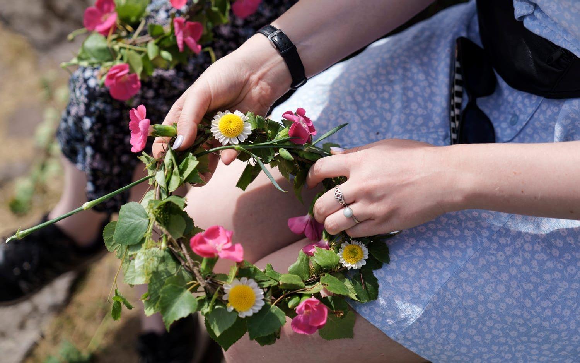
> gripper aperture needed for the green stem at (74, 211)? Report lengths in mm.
3 millimeters.
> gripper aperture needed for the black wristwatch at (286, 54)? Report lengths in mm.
17 millimeters.
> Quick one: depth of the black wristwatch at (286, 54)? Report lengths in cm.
78.7 centimeters.
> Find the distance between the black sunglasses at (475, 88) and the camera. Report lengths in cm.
79.8 centimeters.
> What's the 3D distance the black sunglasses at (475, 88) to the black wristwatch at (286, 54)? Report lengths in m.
0.206 meters.
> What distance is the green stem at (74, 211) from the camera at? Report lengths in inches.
27.0 inches.
